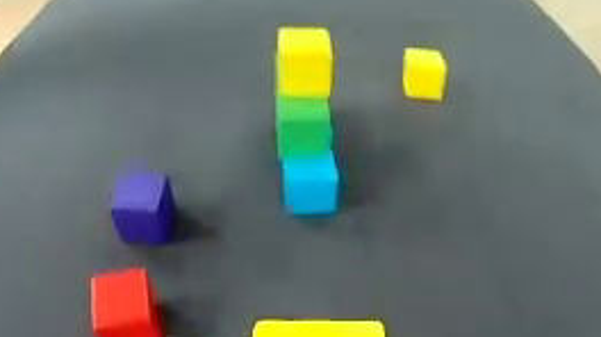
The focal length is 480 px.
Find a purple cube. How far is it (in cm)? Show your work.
Location: (144, 206)
Edge pixels: (144, 171), (144, 247)
Span in the image = 247 - 171 = 76 px
Physical span ≈ 4.4 cm
Depth = focal length × physical span / span in the image = 480 × 4.4 / 76 = 27.8 cm
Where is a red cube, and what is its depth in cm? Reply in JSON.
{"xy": [126, 310], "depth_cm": 20.5}
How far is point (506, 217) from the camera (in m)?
0.303
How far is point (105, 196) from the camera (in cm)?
29.6
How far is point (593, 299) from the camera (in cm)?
25.8
